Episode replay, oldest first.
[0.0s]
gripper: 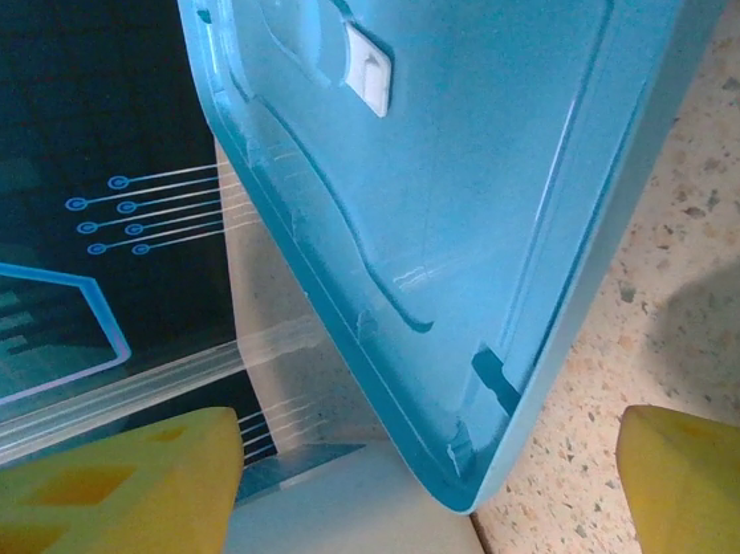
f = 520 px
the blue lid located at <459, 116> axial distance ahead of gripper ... 60 millimetres.
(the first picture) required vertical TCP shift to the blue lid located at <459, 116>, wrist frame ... Up by 43 millimetres.
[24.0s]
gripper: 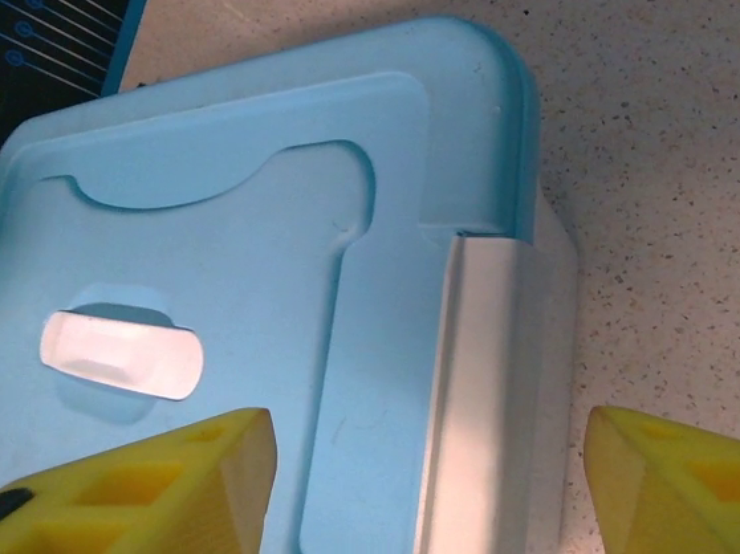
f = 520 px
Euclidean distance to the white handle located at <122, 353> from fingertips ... 160 millimetres.
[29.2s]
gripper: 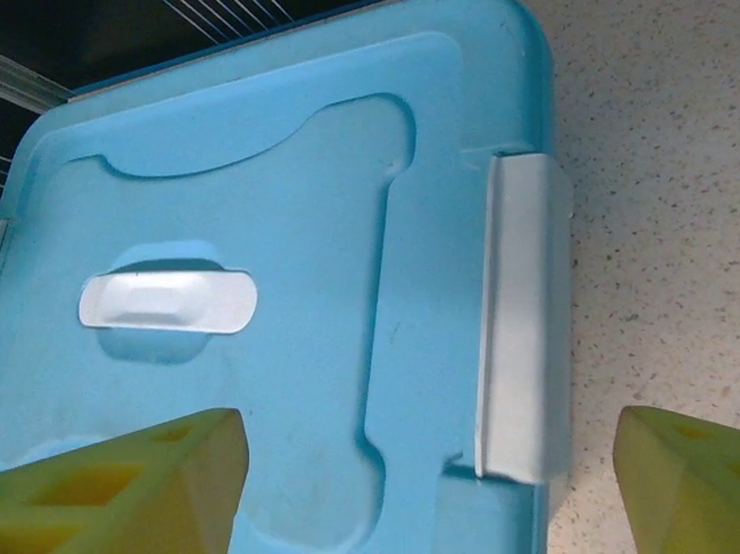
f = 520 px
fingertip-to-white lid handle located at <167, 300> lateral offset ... Left by 108 millimetres.
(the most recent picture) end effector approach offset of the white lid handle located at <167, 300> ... 115 millimetres.
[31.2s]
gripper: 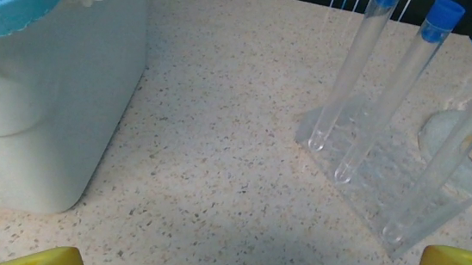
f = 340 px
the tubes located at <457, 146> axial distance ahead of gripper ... 113 millimetres.
